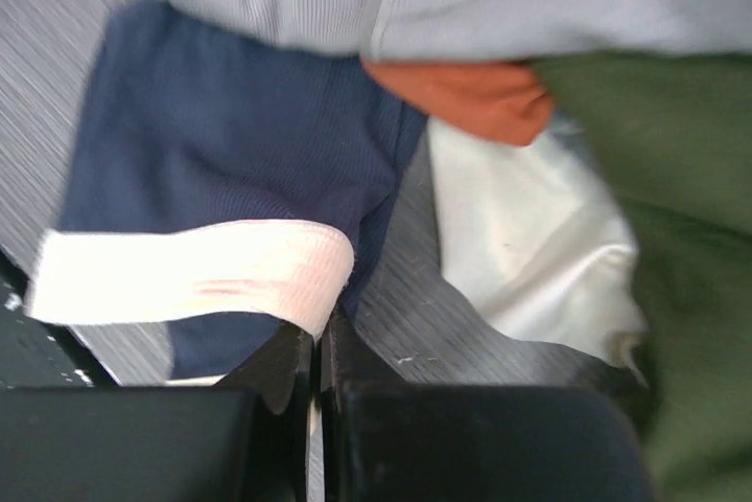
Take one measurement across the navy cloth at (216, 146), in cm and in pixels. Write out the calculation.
Real size ≈ 15.2 cm
Opposite edges: (83, 108), (394, 198)
Size in the image = √((394 - 83)² + (198 - 108)²) = 324 px
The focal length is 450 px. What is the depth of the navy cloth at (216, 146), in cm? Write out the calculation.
Depth = focal length × real size / size in the image = 450 × 15.2 / 324 = 21.1 cm
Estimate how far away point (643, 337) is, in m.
0.147
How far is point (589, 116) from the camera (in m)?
0.136
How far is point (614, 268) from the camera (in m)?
0.157
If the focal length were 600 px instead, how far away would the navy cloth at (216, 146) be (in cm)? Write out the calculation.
Depth = focal length × real size / size in the image = 600 × 15.2 / 324 = 28.1 cm
